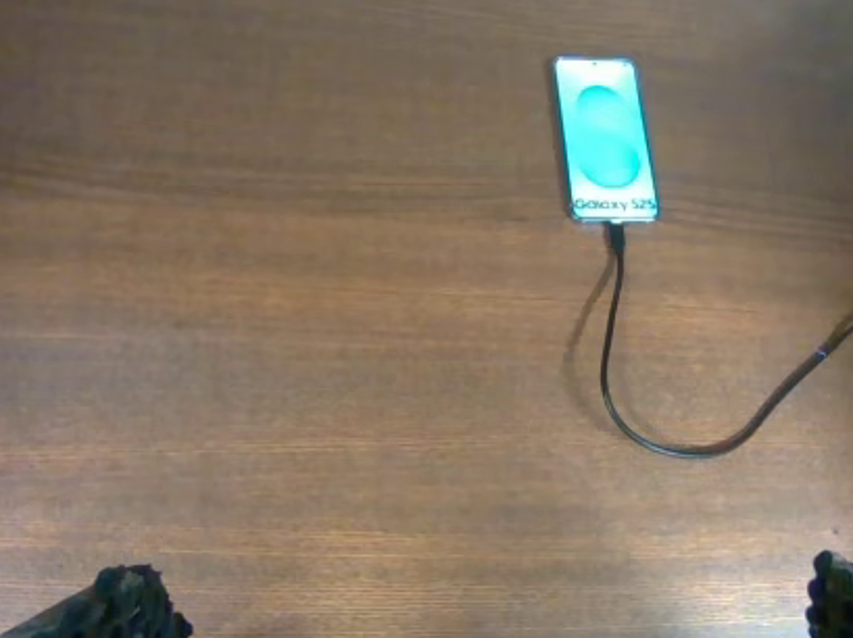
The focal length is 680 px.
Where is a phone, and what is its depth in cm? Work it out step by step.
Location: (605, 140)
Opposite edges: (564, 143), (645, 133)
Size in the image = √((645 - 564)² + (143 - 133)²) = 82 px
Physical size ≈ 6.8 cm
Depth = focal length × physical size / size in the image = 680 × 6.8 / 82 = 56.4 cm
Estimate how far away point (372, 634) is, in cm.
40.9
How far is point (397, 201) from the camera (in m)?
0.493
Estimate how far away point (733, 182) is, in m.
0.550
